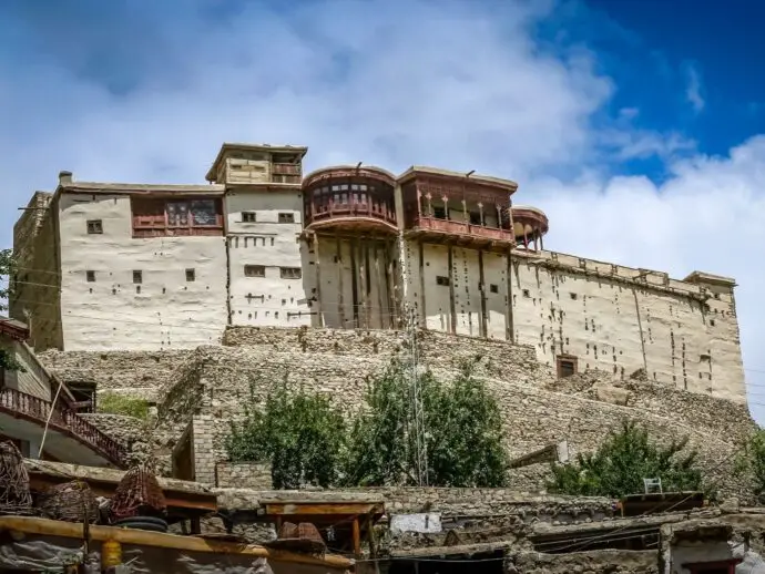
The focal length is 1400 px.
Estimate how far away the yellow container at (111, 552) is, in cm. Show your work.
Edge pixels: (111, 539), (111, 568)
Real span ≈ 32.7 cm
Span in pixels = 568 - 539 = 29 px
Distance from the camera = focal length × real span / span in pixels = 1400 × 32.7 / 29 = 1578.6 cm
